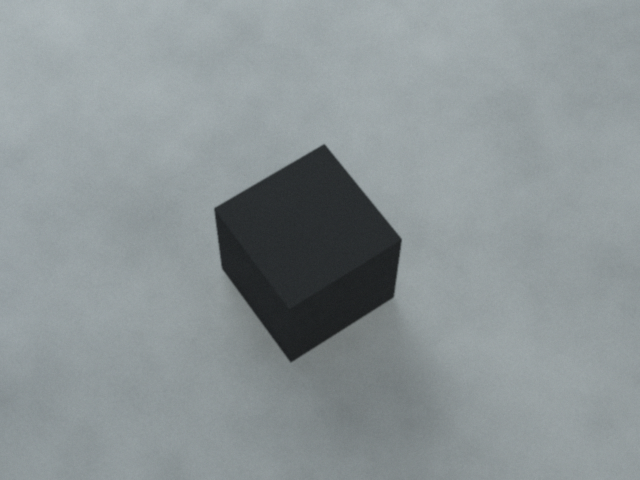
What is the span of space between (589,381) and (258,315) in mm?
124

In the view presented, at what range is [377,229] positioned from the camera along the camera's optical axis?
45.2cm

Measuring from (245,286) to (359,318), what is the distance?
0.045 m

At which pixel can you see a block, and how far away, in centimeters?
(308, 251), 44.8 centimeters

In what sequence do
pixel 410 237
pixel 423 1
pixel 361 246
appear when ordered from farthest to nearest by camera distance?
pixel 423 1 → pixel 410 237 → pixel 361 246

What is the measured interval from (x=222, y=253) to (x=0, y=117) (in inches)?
4.64

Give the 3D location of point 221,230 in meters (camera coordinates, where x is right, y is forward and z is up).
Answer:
(-0.035, 0.463, 0.003)

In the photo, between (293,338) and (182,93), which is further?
(182,93)

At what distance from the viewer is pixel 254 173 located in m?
0.517

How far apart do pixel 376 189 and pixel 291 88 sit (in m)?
0.059

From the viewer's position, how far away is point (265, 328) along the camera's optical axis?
48.5 centimetres

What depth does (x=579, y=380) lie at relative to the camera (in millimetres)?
477

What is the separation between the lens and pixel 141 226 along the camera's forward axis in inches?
19.89

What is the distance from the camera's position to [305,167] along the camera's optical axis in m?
0.463

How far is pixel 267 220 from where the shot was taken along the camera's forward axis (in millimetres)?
453

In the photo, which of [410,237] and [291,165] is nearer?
[291,165]

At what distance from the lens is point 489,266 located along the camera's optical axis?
0.499 m

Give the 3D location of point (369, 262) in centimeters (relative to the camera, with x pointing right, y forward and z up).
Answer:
(1.7, 44.9, -0.8)
